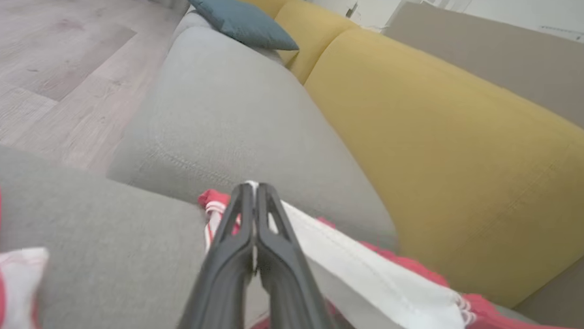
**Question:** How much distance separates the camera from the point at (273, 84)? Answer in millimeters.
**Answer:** 1018 millimeters from the camera.

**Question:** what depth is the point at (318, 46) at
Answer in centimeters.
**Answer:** It's roughly 157.3 centimeters from the lens.

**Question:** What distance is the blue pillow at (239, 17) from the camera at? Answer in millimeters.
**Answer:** That's 1465 millimeters.

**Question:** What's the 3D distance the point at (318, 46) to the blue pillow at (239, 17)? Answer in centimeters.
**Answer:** approx 39.8 centimeters

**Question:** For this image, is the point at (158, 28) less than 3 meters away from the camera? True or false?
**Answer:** True

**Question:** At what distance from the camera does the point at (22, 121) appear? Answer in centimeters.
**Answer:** Roughly 78.9 centimeters.

